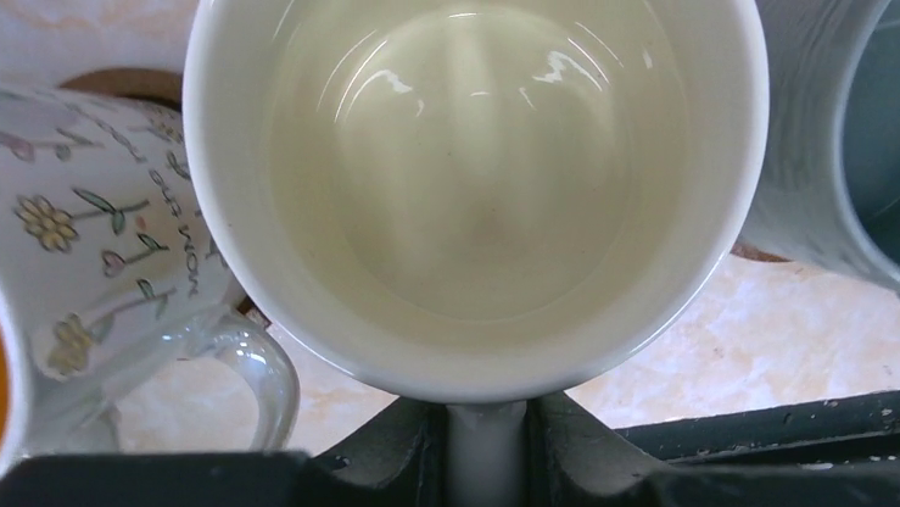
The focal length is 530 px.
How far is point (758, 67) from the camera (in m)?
0.08
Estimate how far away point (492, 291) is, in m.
0.12
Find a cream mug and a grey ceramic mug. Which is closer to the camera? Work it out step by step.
Cream mug: pixel (476, 189), depth ≈ 12.9 cm
Grey ceramic mug: pixel (875, 201), depth ≈ 20.1 cm
Depths: 12.9 < 20.1
Closer to the camera: cream mug
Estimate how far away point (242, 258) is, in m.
0.08
